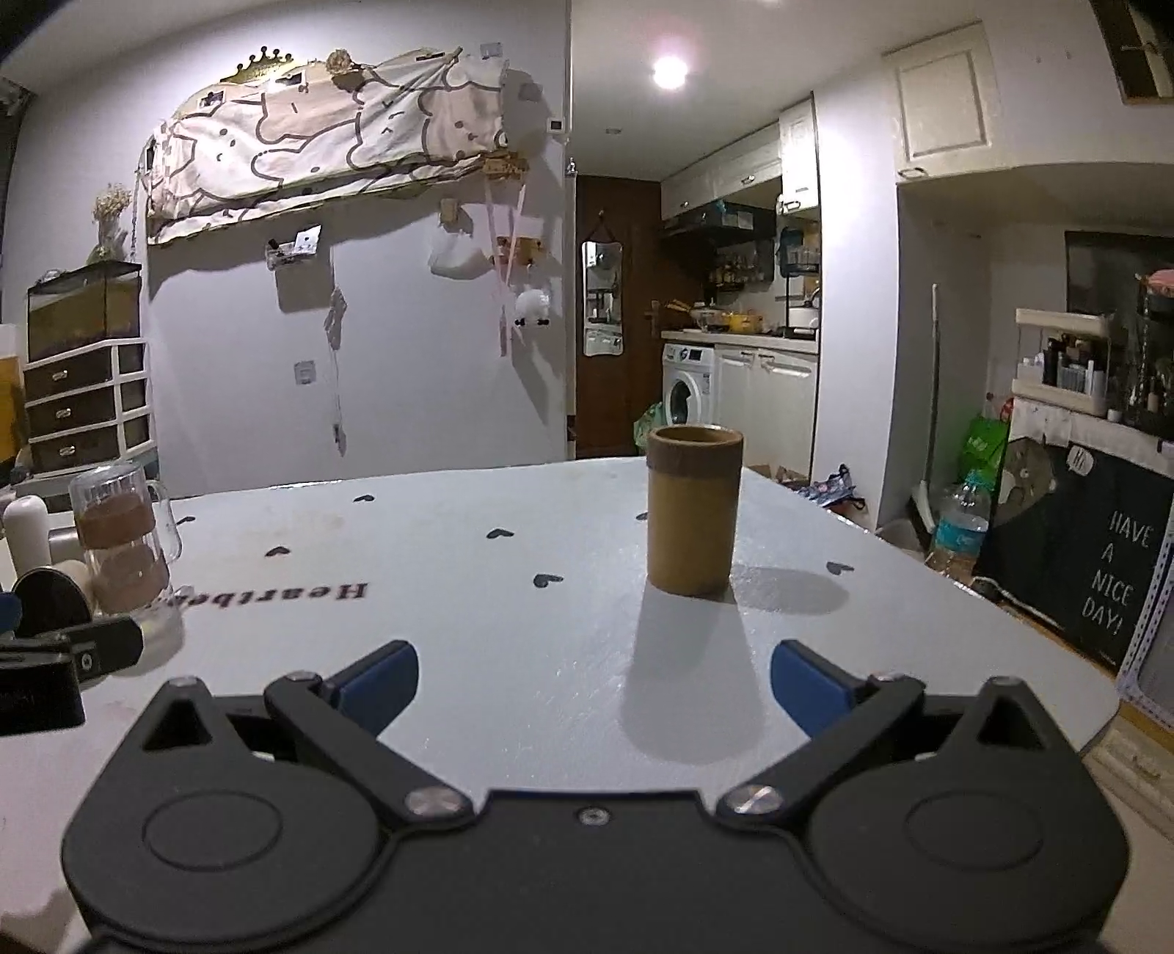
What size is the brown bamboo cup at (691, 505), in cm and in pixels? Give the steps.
Actual span: about 13.5 cm
Edges: (686, 595), (696, 425)
Span in pixels = sqrt((696 - 686)^2 + (595 - 425)^2) = 170 px
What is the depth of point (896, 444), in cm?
161.8
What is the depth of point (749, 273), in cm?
305.7
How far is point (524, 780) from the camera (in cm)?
23.7
